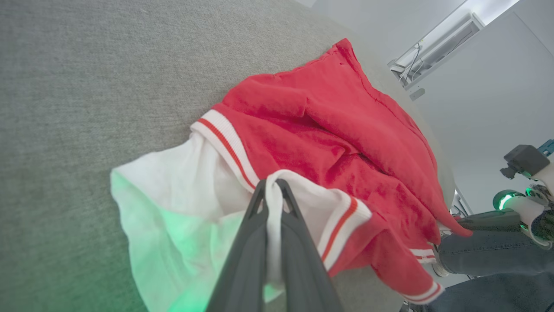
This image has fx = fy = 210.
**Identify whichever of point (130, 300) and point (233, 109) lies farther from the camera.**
Point (233, 109).

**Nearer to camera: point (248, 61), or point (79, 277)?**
Point (79, 277).

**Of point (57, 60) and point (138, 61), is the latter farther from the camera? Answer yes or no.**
Yes.

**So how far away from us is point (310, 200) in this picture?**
3.9 in.

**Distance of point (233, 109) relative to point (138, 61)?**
2.5 in.

